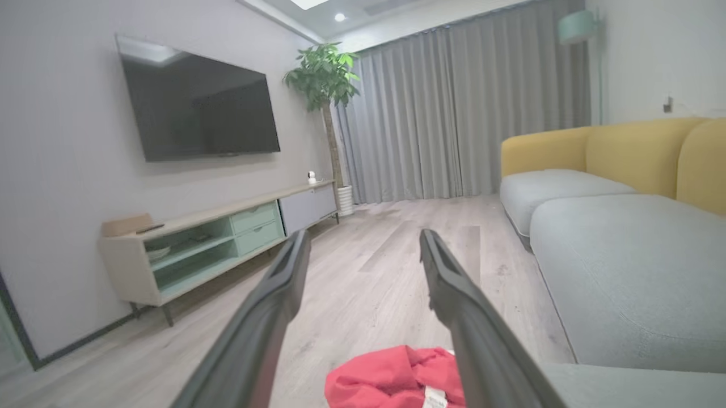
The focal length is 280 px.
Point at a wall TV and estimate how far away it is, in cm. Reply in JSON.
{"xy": [198, 108], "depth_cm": 188.6}
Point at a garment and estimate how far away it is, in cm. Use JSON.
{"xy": [391, 377], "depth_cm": 36.9}
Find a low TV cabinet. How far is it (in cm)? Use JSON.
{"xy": [216, 244], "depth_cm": 170.9}
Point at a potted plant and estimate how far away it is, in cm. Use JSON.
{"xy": [324, 73], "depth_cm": 293.7}
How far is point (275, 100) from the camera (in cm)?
274.7
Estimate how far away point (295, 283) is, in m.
0.085
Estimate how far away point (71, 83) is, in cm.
132.4
